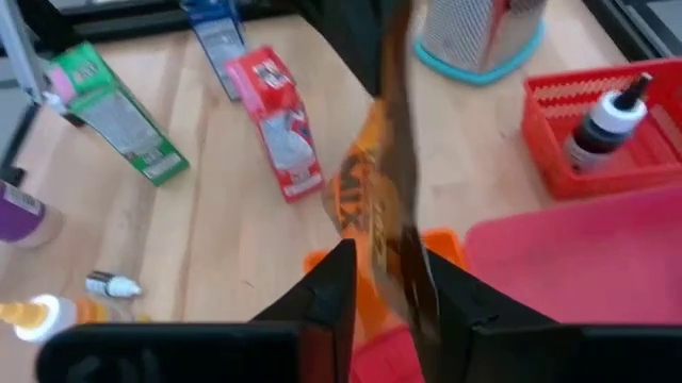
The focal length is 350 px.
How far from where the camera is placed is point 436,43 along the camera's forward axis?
389 mm

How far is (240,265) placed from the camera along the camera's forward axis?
312mm

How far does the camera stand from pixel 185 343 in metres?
0.035

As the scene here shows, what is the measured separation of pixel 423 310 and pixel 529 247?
254mm

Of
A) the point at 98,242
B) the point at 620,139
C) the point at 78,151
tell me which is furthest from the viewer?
the point at 78,151

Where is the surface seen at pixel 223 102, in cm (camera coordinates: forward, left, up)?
(41.6, 14.5, 10.9)

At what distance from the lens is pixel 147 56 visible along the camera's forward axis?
475 mm

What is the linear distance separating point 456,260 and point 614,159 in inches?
8.23

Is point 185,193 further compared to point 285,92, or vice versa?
point 185,193

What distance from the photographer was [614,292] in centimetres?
27.0

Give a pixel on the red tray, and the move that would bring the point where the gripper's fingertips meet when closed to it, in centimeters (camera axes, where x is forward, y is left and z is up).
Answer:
[549,160], offset (18.7, -16.8, 4.7)

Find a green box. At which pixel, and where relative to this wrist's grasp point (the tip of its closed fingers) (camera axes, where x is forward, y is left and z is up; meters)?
(112, 112), offset (0.171, 0.200, 0.085)

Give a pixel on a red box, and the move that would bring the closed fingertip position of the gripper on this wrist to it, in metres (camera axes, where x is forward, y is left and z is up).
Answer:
(279, 121), offset (0.143, 0.057, 0.070)

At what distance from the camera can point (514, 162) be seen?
0.337 metres

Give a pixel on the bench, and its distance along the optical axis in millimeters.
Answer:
[236, 239], 325 millimeters

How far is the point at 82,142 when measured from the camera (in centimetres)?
40.7

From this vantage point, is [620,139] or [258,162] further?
[258,162]

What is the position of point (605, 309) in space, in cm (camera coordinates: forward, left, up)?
(26.5, -20.4, -9.0)

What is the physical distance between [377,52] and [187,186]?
31.0 centimetres

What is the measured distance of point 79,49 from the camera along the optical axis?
0.297m

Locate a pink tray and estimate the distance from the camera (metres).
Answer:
(577, 250), 0.288 metres

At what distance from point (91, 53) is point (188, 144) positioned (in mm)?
123

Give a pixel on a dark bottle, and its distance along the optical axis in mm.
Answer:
(607, 121), 243 mm
